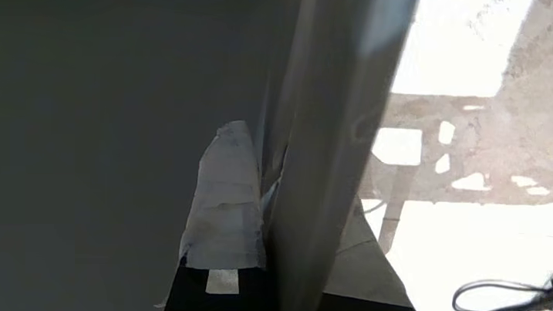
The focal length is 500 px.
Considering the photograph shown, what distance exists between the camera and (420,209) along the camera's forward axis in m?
0.634

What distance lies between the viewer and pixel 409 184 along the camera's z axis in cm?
60.3

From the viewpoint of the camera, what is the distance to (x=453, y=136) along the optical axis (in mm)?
540

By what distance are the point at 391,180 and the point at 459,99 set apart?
0.135 meters

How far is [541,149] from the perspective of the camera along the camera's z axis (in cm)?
54.0

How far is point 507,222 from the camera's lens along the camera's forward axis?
2.070ft

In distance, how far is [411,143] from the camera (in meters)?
0.554

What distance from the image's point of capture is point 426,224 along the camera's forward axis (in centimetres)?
65.3

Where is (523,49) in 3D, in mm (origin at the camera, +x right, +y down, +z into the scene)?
(215, -92, 457)

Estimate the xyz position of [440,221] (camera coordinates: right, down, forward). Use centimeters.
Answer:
(20.6, 8.4, 64.6)

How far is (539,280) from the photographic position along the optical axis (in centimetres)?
71.1

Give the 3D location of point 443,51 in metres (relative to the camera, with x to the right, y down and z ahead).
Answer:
(0.151, -0.094, 0.466)

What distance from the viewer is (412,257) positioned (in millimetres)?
710
